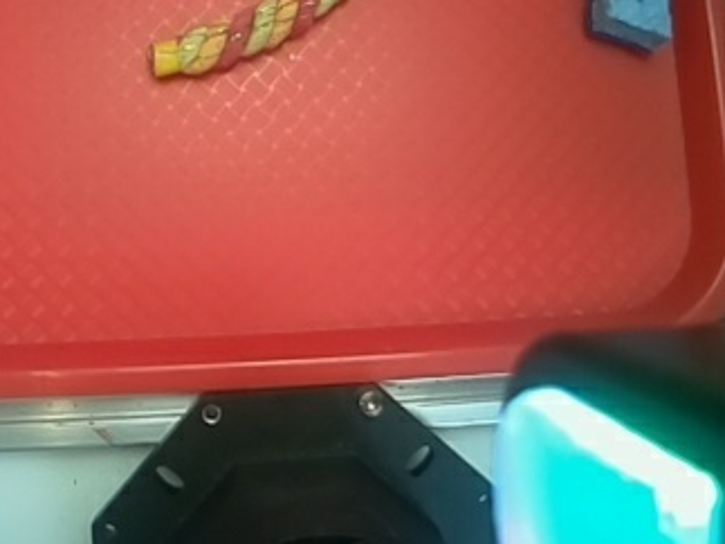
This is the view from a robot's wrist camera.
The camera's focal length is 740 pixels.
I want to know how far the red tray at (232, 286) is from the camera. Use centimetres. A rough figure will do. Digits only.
29
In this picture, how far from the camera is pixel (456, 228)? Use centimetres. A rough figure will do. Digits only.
31
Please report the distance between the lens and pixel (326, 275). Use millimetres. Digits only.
296
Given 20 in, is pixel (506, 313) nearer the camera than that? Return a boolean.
True
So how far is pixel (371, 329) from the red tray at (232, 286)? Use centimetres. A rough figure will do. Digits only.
6
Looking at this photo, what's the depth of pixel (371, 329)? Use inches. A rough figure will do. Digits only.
12
